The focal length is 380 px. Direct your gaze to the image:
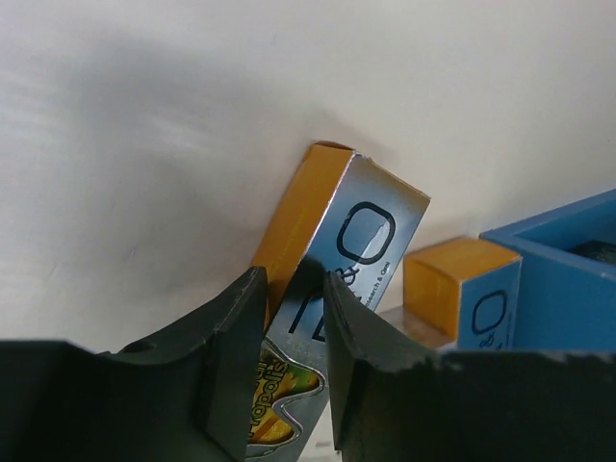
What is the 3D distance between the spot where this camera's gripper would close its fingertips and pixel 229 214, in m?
0.041

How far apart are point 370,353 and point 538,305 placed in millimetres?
182

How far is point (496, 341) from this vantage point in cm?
20.9

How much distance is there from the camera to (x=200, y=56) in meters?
0.142

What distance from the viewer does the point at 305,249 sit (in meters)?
0.143

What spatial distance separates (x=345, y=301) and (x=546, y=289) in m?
0.153

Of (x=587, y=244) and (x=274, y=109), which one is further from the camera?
(x=587, y=244)

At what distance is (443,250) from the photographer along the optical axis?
21.4 centimetres

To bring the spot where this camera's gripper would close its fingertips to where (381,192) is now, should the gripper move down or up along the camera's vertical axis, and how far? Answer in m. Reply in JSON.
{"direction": "up", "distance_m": 0.034}

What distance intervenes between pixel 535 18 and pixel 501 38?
2.7 cm

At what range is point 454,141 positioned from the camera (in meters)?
0.206

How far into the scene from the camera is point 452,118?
0.661 ft

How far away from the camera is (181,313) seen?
168 mm

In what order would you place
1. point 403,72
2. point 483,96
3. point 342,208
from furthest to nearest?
point 483,96, point 403,72, point 342,208

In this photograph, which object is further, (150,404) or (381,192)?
(381,192)

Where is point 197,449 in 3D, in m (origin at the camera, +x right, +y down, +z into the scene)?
(-0.019, 0.038, 0.067)

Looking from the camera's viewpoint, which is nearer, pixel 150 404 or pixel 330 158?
pixel 150 404

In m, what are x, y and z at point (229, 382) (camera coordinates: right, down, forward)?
(-0.016, 0.031, 0.080)

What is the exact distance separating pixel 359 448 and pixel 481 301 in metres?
0.153

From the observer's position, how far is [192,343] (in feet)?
0.254

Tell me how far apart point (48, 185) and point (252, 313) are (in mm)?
88

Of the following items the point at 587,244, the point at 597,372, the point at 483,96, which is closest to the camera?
the point at 597,372

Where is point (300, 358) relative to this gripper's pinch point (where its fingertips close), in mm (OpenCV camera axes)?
(3, 34, 8)

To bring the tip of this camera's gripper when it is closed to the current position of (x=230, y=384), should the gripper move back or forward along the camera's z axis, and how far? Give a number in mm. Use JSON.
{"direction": "back", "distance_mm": 68}

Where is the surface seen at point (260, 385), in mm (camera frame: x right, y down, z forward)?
(-18, 61, 153)

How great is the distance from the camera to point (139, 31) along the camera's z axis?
131mm
